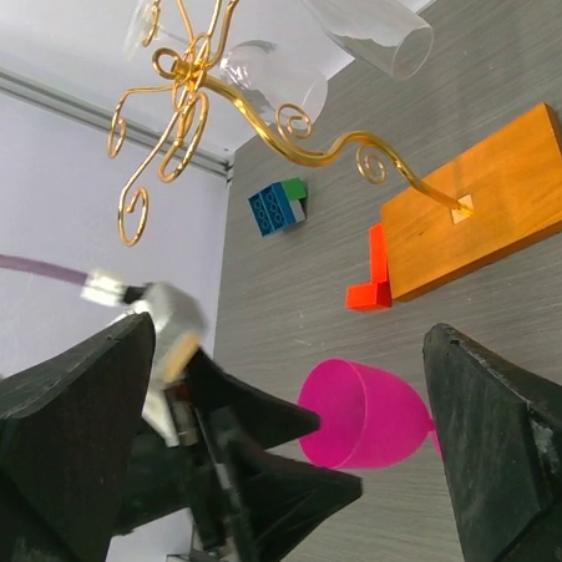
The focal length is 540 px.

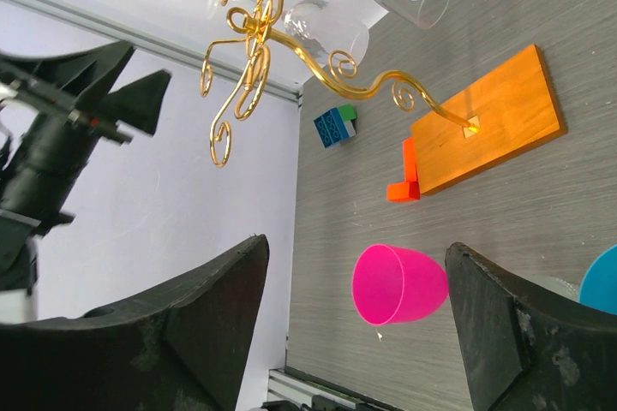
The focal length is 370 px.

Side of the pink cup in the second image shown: right.
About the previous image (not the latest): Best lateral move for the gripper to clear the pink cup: left.
